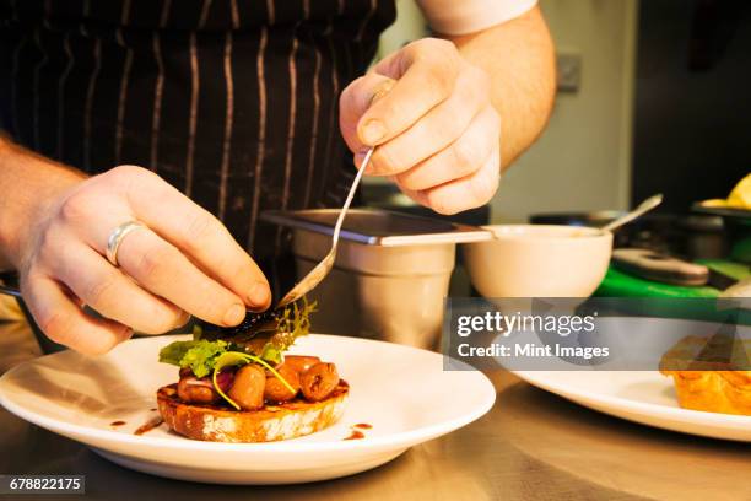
the sausage piece at (248, 387) depth (from camera) - 81 cm.
distance camera to the beige ceramic bowl at (539, 260) - 104 cm.
closest to lens, the metal container at (378, 270) or the bread slice at (250, 419) - The bread slice.
closest between the spot at pixel (156, 111) and the metal spoon at (331, 253) - The metal spoon at (331, 253).
closer: the spot at pixel (327, 60) or the spot at pixel (228, 396) - The spot at pixel (228, 396).
camera depth of the spot at pixel (708, 351) - 85 cm.
range the beige ceramic bowl at (539, 260) to the bread slice at (250, 419) - 33 cm.
range the sausage piece at (248, 387) to the metal container at (378, 270) - 20 cm.
